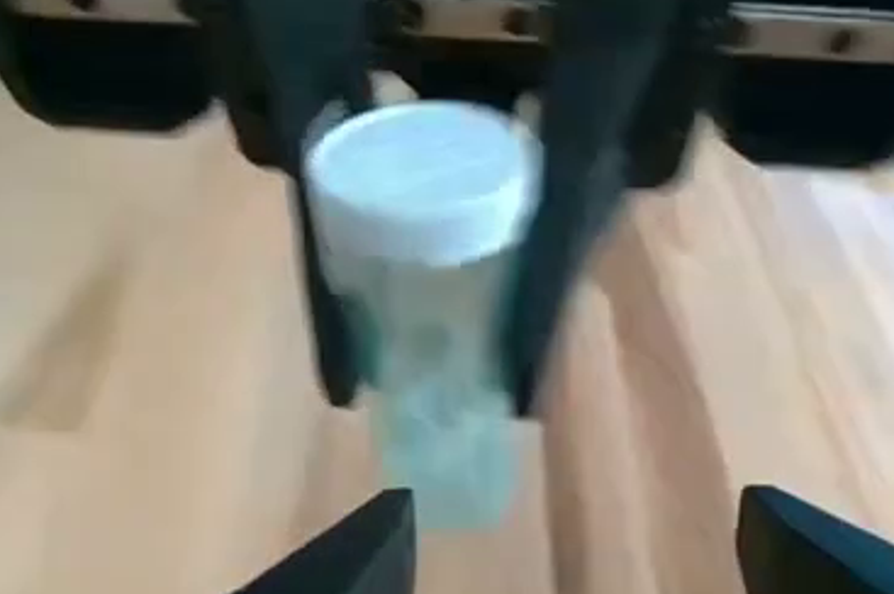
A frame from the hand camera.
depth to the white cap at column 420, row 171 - 8.3cm
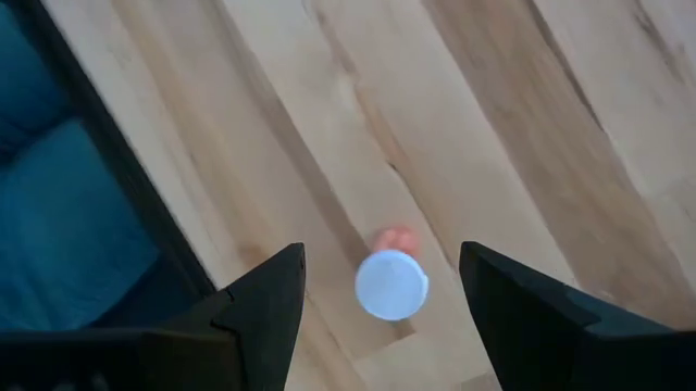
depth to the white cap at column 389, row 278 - 13.4cm
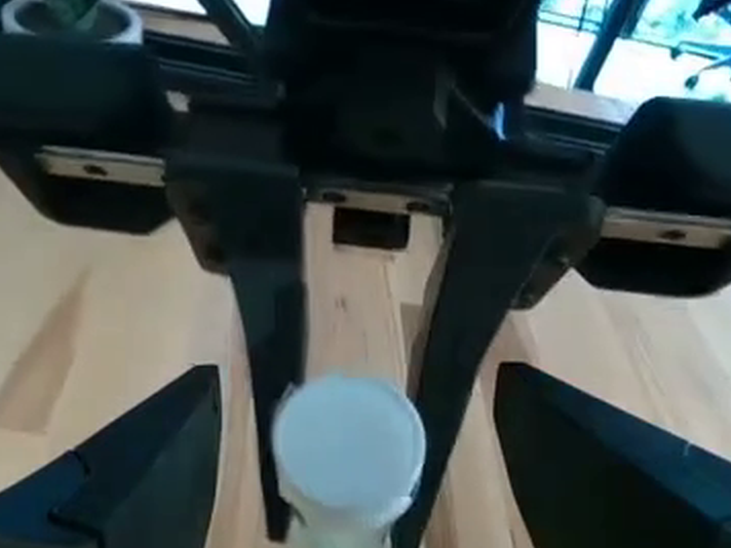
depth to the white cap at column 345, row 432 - 11.0cm
